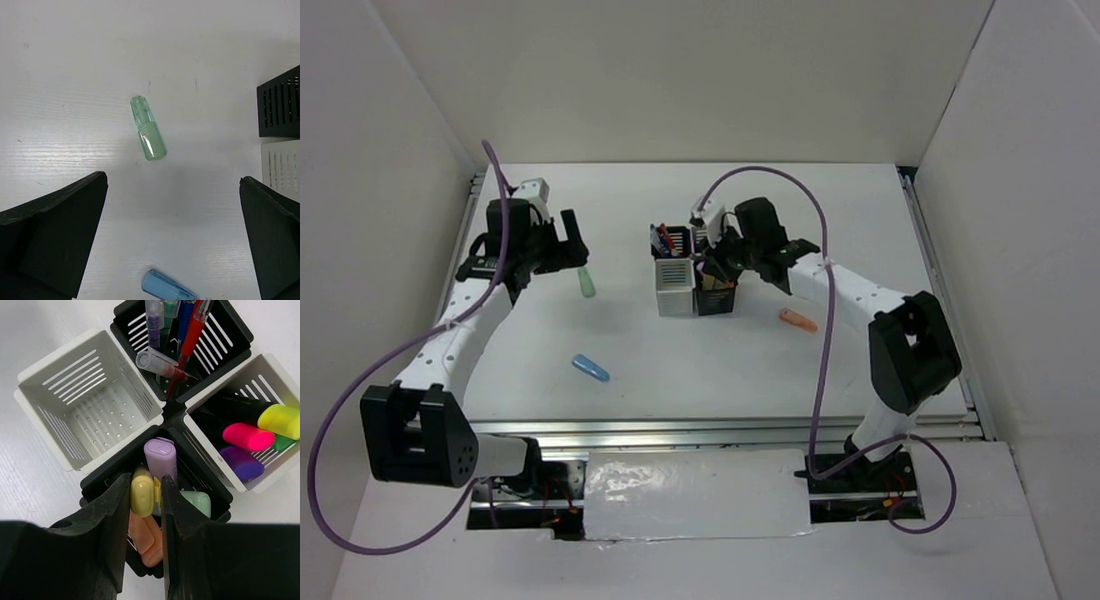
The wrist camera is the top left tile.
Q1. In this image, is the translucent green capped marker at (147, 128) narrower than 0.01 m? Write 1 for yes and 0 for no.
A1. 0

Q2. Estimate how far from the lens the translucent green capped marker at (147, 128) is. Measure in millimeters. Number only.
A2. 311

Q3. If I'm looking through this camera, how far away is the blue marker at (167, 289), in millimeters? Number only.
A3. 312

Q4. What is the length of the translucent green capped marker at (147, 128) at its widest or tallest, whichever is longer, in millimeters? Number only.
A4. 87

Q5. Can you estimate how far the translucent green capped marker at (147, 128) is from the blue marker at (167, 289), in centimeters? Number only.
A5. 20.7

